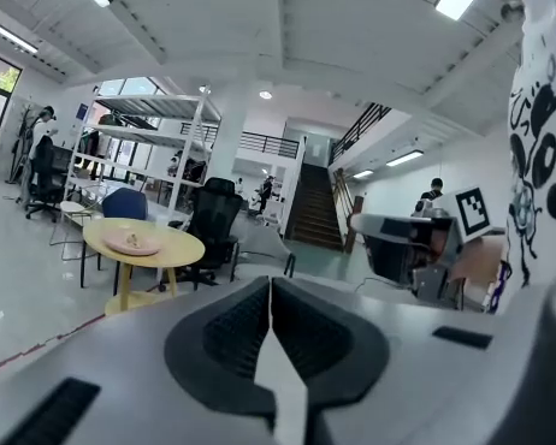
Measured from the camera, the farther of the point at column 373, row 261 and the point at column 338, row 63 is the point at column 338, row 63.
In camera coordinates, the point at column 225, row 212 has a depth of 1.86 m.
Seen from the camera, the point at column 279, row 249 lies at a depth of 1.76 m.
